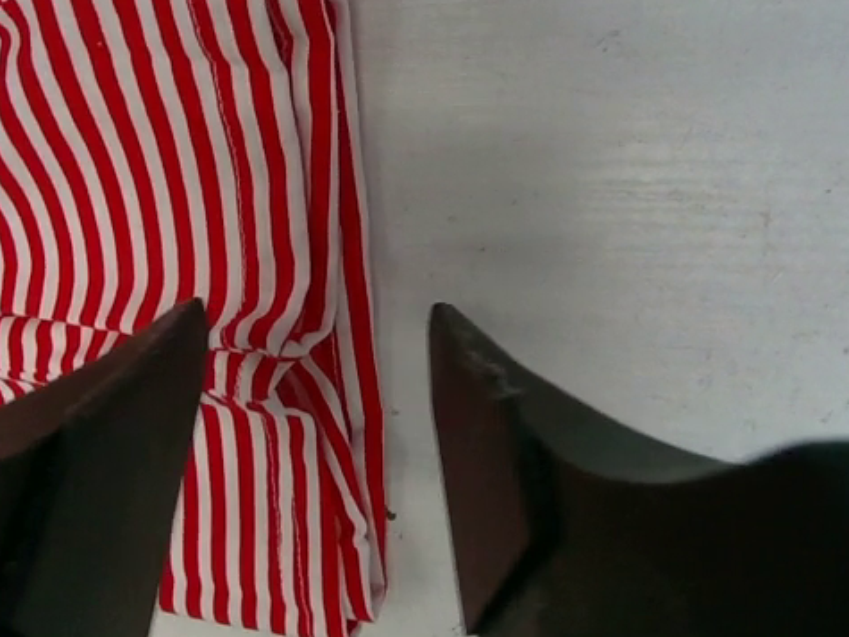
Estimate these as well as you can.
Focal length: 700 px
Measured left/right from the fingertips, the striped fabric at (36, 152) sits 7.5 cm left.
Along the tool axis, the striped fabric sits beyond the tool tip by 5.2 cm.
